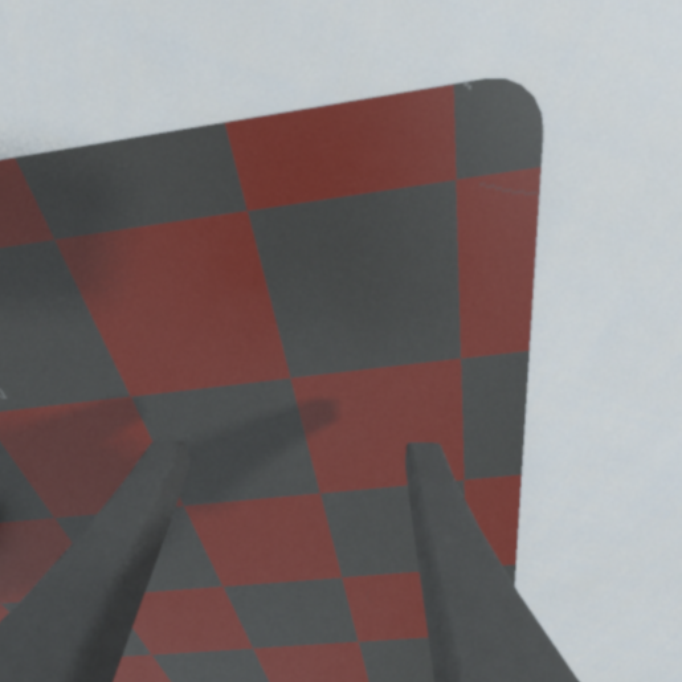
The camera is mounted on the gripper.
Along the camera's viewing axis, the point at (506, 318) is 112 millimeters out.
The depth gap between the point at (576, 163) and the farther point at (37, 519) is 60 millimeters.
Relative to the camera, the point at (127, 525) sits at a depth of 77 millimeters.
